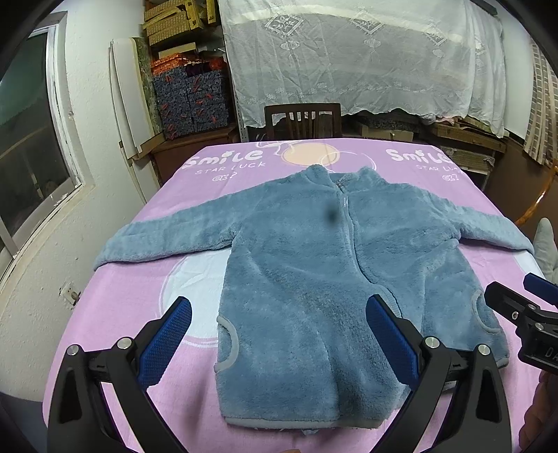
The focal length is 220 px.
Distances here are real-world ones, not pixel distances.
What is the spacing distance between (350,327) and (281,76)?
1135mm

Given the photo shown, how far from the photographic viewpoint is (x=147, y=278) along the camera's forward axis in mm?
269

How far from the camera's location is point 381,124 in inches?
41.17

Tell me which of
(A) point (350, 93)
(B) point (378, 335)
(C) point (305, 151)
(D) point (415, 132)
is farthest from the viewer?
(D) point (415, 132)

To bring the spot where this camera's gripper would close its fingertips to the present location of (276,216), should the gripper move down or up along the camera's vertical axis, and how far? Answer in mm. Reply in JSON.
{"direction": "up", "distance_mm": 66}

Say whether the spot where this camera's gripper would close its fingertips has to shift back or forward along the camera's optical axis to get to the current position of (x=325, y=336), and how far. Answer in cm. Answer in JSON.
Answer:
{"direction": "forward", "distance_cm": 4.5}

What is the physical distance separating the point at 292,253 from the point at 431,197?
1.039 ft

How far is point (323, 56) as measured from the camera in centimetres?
78.0

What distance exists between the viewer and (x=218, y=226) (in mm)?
319

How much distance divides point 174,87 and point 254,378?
5.139 ft

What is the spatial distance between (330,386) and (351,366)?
0.079 ft

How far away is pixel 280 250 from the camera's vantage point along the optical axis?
278 mm

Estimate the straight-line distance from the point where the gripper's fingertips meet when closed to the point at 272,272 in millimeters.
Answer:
118

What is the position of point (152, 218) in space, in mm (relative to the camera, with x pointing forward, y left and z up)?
(387, 262, 39)

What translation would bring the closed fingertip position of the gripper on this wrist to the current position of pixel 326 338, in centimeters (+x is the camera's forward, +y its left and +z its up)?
(4.3, -4.2, -5.6)

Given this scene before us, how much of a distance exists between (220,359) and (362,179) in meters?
0.38

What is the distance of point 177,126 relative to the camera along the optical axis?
1.22 metres

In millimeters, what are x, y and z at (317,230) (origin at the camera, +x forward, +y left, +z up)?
(299, -53, 9)

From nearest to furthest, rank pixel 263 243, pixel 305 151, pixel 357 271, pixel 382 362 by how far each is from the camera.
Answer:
1. pixel 382 362
2. pixel 357 271
3. pixel 263 243
4. pixel 305 151

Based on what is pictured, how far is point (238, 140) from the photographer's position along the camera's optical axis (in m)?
1.24

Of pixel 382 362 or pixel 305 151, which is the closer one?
pixel 382 362

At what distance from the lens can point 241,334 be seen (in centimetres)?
19.3

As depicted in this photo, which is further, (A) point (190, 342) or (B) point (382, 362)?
(A) point (190, 342)

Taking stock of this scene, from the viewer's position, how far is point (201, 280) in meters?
0.26

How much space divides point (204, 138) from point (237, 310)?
121.4cm

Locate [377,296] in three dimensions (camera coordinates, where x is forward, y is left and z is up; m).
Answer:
(0.100, -0.050, -0.031)

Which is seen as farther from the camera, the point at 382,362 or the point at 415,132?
the point at 415,132
